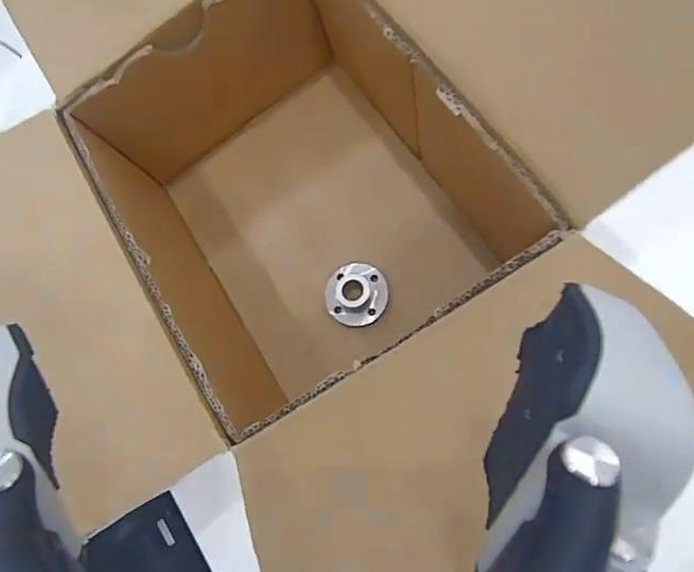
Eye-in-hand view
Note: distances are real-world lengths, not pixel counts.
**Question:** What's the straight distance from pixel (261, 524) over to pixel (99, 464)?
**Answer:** about 10.8 centimeters

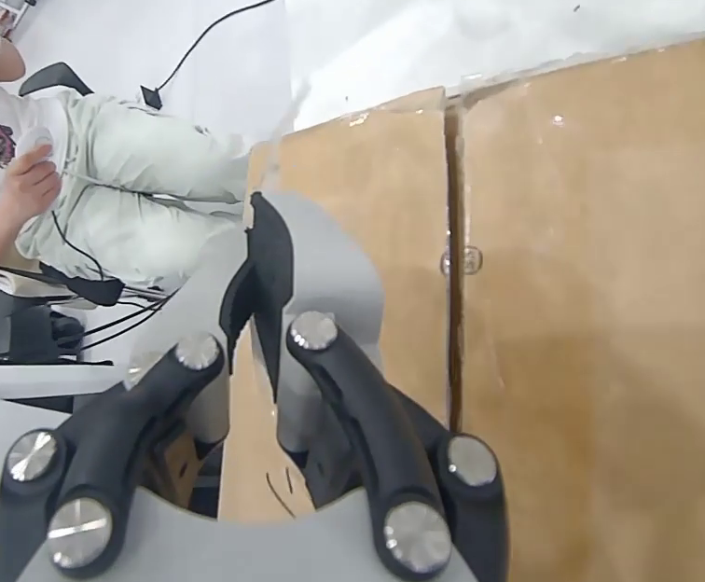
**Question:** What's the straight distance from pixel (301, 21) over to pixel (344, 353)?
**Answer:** about 47.0 centimeters

